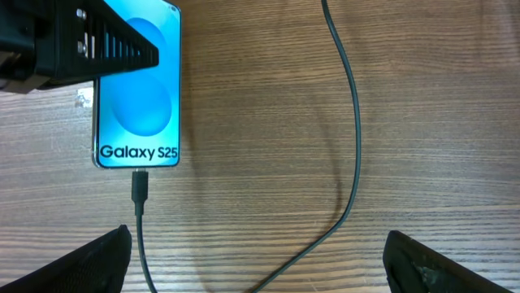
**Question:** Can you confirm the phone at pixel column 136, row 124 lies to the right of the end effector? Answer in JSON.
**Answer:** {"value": false}

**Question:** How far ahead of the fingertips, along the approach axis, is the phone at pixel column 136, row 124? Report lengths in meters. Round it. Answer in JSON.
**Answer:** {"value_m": 0.12}

